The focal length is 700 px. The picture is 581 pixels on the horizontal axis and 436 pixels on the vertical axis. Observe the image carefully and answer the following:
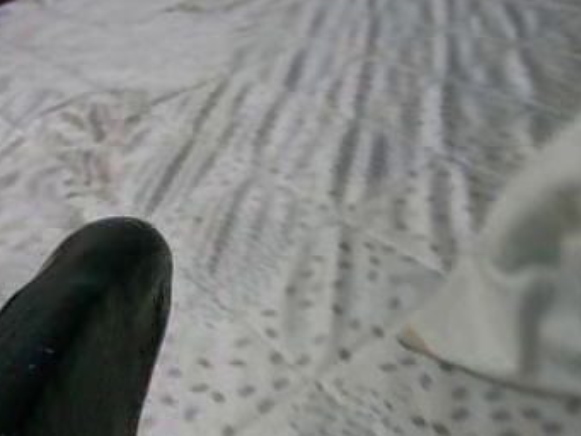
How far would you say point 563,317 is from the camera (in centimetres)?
29.2

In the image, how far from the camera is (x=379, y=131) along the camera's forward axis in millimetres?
541

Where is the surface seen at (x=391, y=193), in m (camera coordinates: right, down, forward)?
(0.068, -0.017, 0.465)

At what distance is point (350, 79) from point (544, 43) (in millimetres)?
182

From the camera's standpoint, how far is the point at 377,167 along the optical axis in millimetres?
497

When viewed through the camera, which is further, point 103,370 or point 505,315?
point 505,315

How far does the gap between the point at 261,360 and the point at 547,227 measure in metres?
0.162

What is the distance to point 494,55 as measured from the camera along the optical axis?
0.621m

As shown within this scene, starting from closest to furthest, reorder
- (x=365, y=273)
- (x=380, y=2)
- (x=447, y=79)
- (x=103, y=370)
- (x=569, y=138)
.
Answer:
(x=103, y=370) → (x=569, y=138) → (x=365, y=273) → (x=447, y=79) → (x=380, y=2)

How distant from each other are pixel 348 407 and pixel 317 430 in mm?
18

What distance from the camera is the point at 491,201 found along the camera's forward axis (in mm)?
435

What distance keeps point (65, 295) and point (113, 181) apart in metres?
0.503

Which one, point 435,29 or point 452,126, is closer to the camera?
point 452,126

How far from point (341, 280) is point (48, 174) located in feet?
1.043

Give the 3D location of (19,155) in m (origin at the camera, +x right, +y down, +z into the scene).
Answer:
(-0.245, -0.056, 0.651)

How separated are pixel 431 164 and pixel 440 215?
0.065 metres

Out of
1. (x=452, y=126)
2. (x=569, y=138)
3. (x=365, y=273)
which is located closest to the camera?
(x=569, y=138)

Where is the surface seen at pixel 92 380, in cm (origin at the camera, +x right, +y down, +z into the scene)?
(-2.1, 1.7, 7.6)

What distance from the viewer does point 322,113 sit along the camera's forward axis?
59.0cm

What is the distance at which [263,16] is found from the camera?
2.739ft

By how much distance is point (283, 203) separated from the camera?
48.3 cm

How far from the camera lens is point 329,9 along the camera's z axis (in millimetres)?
811
